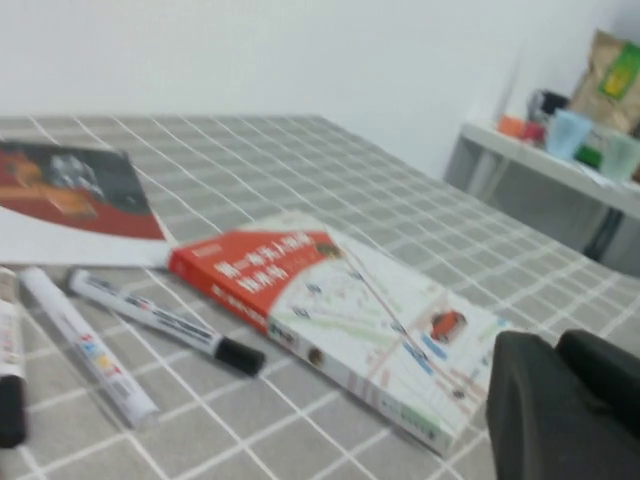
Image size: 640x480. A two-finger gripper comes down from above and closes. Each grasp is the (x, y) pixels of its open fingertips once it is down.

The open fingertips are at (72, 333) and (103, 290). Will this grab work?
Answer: No

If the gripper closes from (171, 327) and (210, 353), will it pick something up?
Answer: No

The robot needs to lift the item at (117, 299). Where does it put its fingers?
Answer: [[124, 340], [180, 308]]

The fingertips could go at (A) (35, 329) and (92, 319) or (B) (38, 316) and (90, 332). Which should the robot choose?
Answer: A

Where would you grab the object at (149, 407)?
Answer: [[51, 353], [108, 336]]

